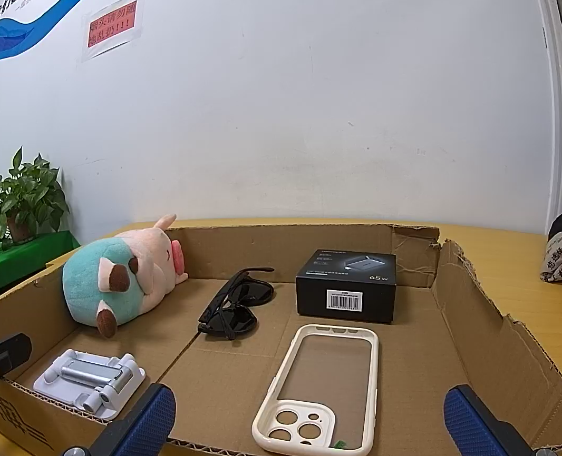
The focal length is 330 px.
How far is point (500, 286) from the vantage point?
394mm

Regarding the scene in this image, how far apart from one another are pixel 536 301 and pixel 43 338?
625mm

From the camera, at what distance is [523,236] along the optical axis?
682 mm

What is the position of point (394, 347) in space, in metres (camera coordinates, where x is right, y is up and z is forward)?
(0.102, -0.105, 0.264)

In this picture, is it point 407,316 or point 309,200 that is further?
point 309,200

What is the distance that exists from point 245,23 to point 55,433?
975mm

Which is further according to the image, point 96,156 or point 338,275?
point 96,156

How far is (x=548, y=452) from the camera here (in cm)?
4.5

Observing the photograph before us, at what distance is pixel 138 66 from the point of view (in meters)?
0.898

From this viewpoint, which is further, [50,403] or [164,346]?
[164,346]

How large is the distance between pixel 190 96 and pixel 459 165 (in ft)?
2.530

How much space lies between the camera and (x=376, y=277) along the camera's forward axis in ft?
1.011

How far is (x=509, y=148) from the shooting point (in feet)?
2.309

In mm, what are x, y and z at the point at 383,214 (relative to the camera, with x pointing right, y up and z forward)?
(271, 42, 837)

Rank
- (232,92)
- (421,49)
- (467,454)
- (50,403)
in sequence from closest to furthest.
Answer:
(467,454) < (50,403) < (421,49) < (232,92)

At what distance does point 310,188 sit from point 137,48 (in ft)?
2.466

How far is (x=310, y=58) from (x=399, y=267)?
648mm

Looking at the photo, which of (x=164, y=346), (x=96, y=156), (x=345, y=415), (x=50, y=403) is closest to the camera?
(x=50, y=403)

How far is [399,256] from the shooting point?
0.398 meters

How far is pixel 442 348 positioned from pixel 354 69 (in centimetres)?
73.9

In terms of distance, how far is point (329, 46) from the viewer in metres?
0.767

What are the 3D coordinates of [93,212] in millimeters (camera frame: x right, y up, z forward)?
(-696, 89, 1067)

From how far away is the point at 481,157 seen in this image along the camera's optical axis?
0.733m
